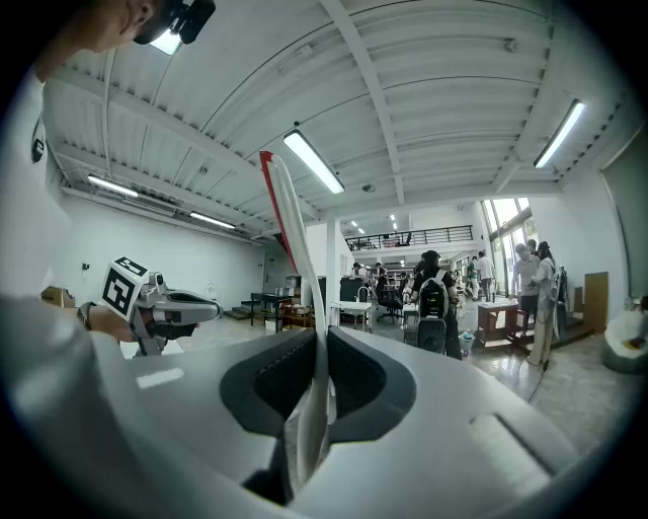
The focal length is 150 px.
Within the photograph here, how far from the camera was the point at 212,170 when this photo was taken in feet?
6.75

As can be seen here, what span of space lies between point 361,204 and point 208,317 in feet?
10.96

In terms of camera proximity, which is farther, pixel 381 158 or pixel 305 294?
pixel 305 294

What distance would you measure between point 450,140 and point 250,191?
11.118 ft

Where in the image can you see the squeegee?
(294,233)

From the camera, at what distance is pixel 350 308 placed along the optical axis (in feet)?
8.75

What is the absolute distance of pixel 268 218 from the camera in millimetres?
4114

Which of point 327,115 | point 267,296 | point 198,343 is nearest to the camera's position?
point 327,115

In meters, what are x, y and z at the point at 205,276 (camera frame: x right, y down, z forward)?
(-3.708, 0.644, 4.056)

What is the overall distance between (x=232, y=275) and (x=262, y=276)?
1218 mm

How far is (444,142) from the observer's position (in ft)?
4.59

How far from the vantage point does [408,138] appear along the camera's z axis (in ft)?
4.87

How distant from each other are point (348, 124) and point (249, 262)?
17.527 feet

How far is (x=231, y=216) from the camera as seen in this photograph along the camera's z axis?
11.433ft

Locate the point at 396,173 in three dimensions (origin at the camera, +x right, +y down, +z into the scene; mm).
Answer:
(1018, -1155, 1910)

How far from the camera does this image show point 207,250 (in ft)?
13.69

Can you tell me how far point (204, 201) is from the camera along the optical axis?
285.4cm

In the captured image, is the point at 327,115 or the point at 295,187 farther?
the point at 295,187
